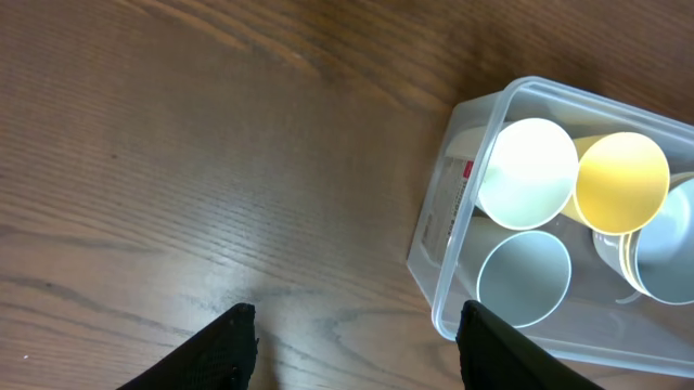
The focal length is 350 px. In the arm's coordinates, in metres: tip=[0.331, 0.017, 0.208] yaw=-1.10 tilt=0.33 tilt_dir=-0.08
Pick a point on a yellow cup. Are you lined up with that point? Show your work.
Yellow cup: at (620, 191)
Spot straight below the gripper: (303, 190)
Error right in the image ≈ 0.237 m
Error up in the image ≈ 0.009 m
Image right, in the arm's axes = (cos(yaw), sin(yaw)) = (cos(-1.10), sin(-1.10)) = (0.454, -0.891)
Image up, in the arm's axes = (-sin(yaw), cos(yaw)) = (0.891, 0.454)
Move = error right × image right + error up × image up = 0.237 × (0.454, -0.891) + 0.009 × (0.891, 0.454) = (0.116, -0.207) m
New position = tip + move = (0.331, 0.017) + (0.116, -0.207) = (0.447, -0.190) m
Length of the move = √(0.116² + (-0.207)²) = 0.237 m
Lined up (within 0.02 m)? 0.237 ≥ 0.02, so no
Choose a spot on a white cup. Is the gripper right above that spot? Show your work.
White cup: at (514, 263)
Spot straight below the gripper: (303, 190)
Error right in the image ≈ 0.169 m
Error up in the image ≈ -0.056 m
Image right, in the arm's axes = (cos(yaw), sin(yaw)) = (cos(-1.10), sin(-1.10)) = (0.454, -0.891)
Image up, in the arm's axes = (-sin(yaw), cos(yaw)) = (0.891, 0.454)
Move = error right × image right + error up × image up = 0.169 × (0.454, -0.891) + (-0.056) × (0.891, 0.454) = (0.027, -0.176) m
New position = tip + move = (0.331, 0.017) + (0.027, -0.176) = (0.358, -0.159) m
Length of the move = √(0.027² + (-0.176)²) = 0.178 m
Lined up (within 0.02 m)? 0.178 ≥ 0.02, so no
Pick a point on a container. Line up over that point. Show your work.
Container: at (611, 328)
Spot straight below the gripper: (303, 190)
Error right in the image ≈ 0.306 m
Error up in the image ≈ -0.144 m
Image right, in the arm's axes = (cos(yaw), sin(yaw)) = (cos(-1.10), sin(-1.10)) = (0.454, -0.891)
Image up, in the arm's axes = (-sin(yaw), cos(yaw)) = (0.891, 0.454)
Move = error right × image right + error up × image up = 0.306 × (0.454, -0.891) + (-0.144) × (0.891, 0.454) = (0.011, -0.338) m
New position = tip + move = (0.331, 0.017) + (0.011, -0.338) = (0.342, -0.321) m
Length of the move = √(0.011² + (-0.338)²) = 0.338 m
Lined up to begin with (within 0.02 m)? 0.338 ≥ 0.02, so no
